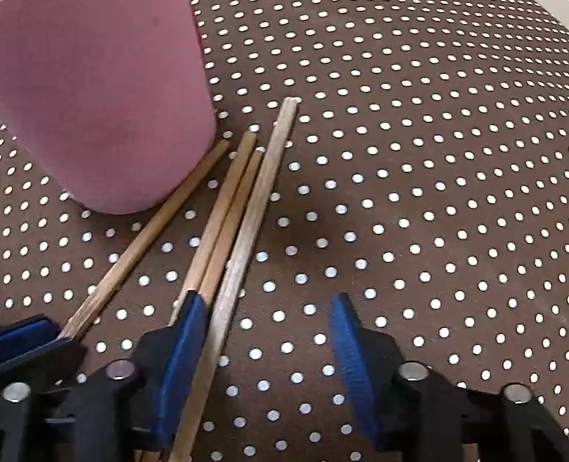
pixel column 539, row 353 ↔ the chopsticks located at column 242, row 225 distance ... 13.8 cm
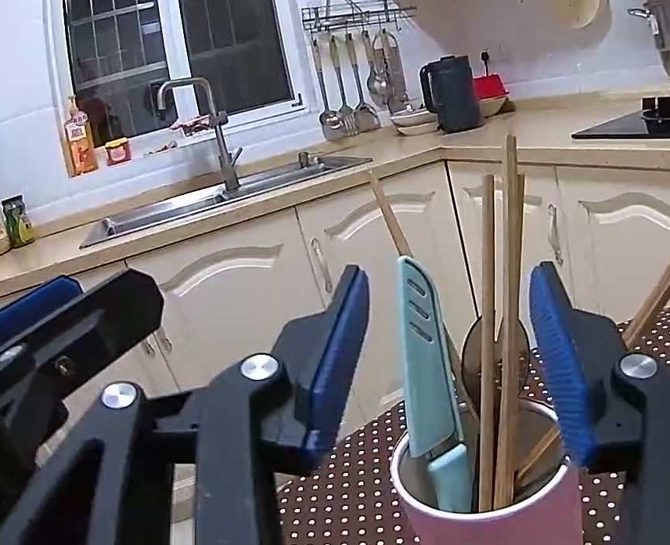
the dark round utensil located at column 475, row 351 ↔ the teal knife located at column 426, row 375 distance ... 2.5 cm
